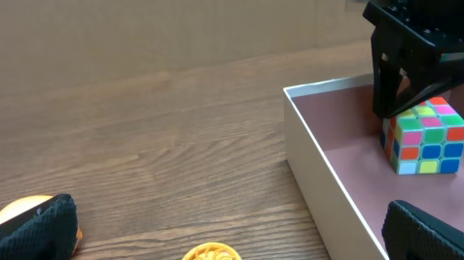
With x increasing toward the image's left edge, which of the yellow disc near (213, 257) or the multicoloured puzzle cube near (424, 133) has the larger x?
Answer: the yellow disc
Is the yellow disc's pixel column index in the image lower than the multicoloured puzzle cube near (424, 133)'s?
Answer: yes
